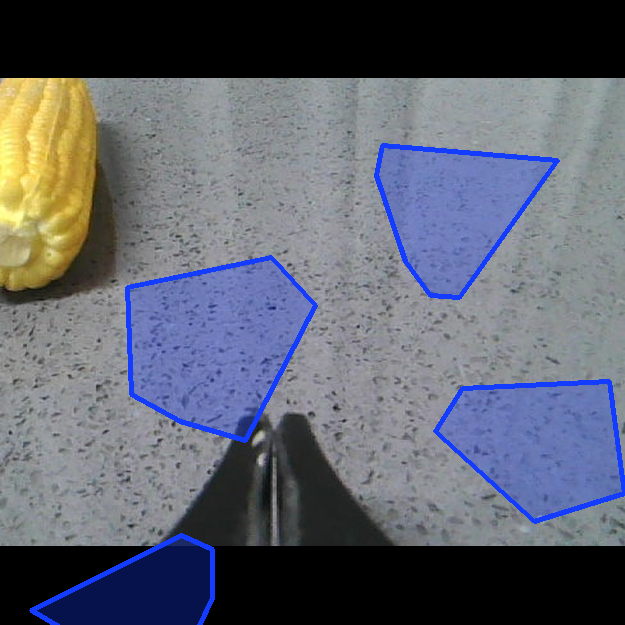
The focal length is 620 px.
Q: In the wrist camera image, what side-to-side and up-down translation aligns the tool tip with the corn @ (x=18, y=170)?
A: 7.9 cm left / 3.6 cm up
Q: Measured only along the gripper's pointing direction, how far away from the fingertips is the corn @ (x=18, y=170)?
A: roughly 10.4 cm
